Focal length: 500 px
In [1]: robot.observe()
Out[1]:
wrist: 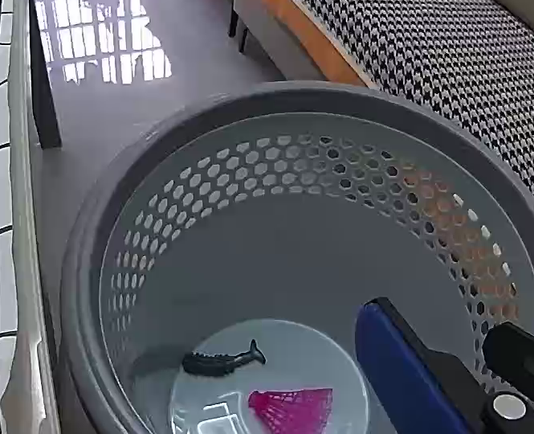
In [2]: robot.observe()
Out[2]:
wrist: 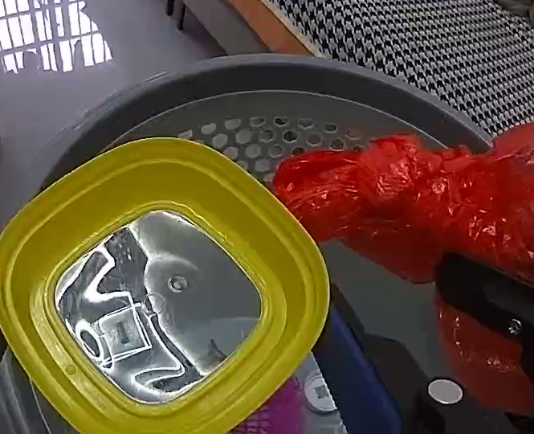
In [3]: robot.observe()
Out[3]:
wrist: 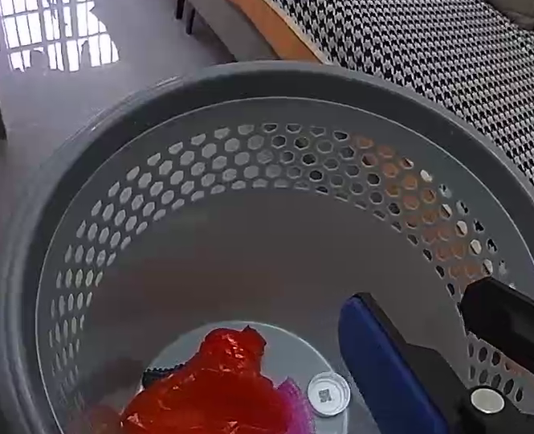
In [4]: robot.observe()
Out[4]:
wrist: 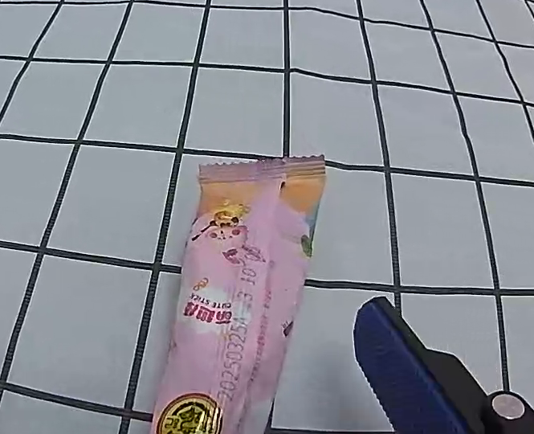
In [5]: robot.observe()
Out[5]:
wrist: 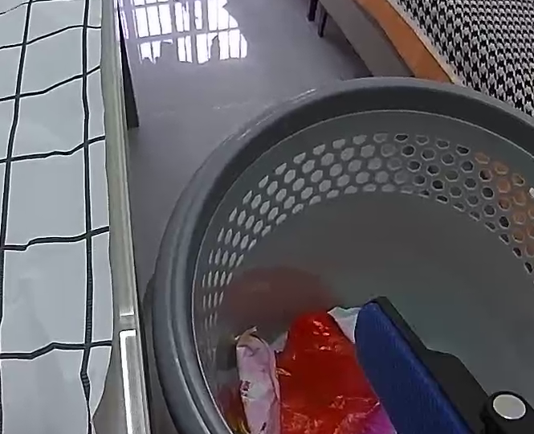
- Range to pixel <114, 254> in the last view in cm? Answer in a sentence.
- Along the camera's viewing axis, pixel <114, 254> in the last view is 17.7 cm out.
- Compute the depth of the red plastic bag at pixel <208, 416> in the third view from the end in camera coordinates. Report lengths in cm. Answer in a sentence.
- The red plastic bag at pixel <208, 416> in the third view from the end has a depth from the camera of 33.9 cm.
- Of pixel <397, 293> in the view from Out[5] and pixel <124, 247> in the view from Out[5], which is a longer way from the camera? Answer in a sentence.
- Of pixel <397, 293> in the view from Out[5] and pixel <124, 247> in the view from Out[5], the one with the larger depth is pixel <397, 293> in the view from Out[5].
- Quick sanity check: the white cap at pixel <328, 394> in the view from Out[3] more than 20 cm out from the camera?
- yes
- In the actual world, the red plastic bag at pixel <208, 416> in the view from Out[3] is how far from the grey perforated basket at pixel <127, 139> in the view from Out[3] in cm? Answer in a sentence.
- Taking depth into account, the red plastic bag at pixel <208, 416> in the view from Out[3] and the grey perforated basket at pixel <127, 139> in the view from Out[3] are 21.5 cm apart.
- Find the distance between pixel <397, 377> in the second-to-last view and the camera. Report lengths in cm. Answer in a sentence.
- The depth of pixel <397, 377> in the second-to-last view is 9.9 cm.
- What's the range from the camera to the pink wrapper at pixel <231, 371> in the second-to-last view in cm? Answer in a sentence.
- The pink wrapper at pixel <231, 371> in the second-to-last view sits 11.1 cm from the camera.
